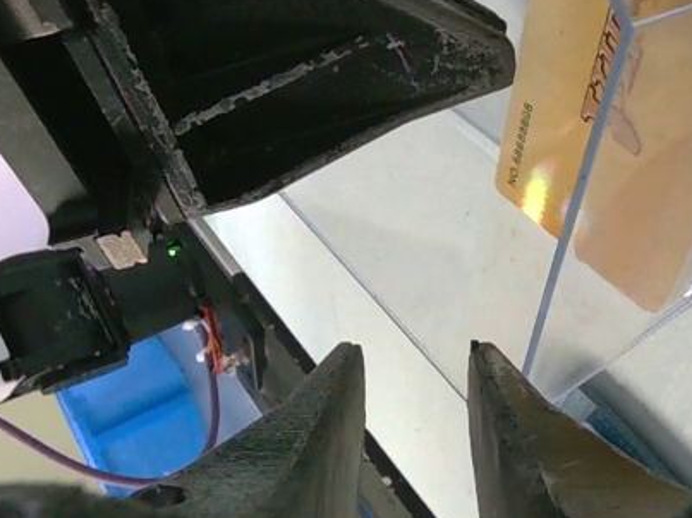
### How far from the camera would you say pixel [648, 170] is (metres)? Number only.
0.16

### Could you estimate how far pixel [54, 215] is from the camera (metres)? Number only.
0.15

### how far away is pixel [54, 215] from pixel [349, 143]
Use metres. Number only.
0.06

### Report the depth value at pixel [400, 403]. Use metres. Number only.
0.34

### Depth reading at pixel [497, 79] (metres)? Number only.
0.17

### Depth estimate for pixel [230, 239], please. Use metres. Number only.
0.47

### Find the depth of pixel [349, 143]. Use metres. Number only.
0.17

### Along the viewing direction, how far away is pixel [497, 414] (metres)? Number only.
0.10

